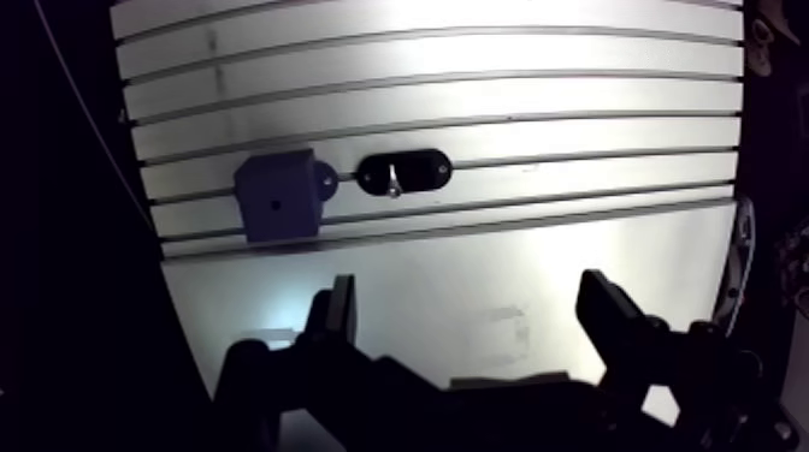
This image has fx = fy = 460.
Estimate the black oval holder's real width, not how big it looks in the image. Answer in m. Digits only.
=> 0.045
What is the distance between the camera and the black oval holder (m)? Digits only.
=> 0.497
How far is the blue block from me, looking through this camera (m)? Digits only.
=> 0.446
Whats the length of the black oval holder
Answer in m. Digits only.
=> 0.106
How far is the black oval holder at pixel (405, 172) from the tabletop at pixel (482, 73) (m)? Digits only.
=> 0.139
